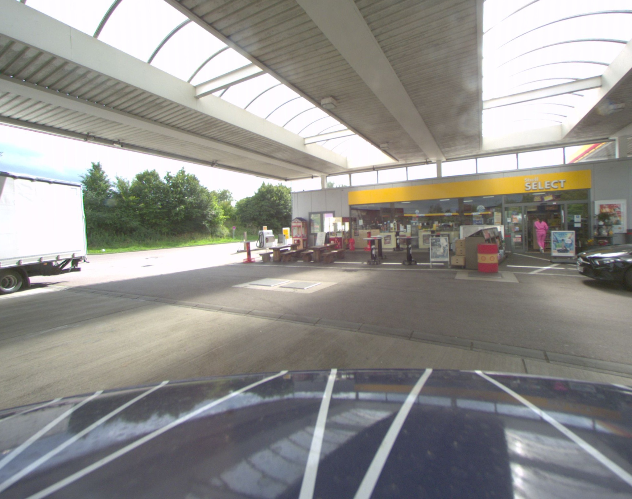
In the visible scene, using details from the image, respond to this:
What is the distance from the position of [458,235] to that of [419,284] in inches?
308

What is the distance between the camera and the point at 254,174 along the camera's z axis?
1728 centimetres

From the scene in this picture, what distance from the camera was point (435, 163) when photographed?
1455cm

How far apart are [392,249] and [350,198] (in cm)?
400

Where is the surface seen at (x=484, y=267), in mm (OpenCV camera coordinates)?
(5227, 570, 8433)

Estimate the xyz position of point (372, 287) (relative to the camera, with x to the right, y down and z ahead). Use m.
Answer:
(1.62, 1.07, 7.96)

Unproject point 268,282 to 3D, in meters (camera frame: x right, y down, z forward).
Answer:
(-1.57, 1.07, 9.61)

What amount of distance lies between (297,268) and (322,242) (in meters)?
5.19

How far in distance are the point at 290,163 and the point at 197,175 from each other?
24.6m

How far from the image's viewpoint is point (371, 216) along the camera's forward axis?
2085 centimetres

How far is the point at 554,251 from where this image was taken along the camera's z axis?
384 inches

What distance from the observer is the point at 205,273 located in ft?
42.1

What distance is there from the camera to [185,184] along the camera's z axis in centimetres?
3222

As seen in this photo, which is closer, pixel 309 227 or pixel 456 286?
pixel 456 286

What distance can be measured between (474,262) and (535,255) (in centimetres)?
592

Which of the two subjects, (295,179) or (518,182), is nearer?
(518,182)

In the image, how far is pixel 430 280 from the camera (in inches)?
335

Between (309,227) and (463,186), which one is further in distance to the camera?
(309,227)

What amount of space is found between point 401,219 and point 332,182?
42375 millimetres

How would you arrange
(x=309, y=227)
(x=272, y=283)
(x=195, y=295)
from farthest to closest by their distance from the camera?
1. (x=309, y=227)
2. (x=272, y=283)
3. (x=195, y=295)

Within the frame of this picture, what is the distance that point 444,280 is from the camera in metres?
8.45

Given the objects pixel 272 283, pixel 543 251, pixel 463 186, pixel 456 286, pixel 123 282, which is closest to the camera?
pixel 456 286

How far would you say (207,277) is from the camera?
1145 cm
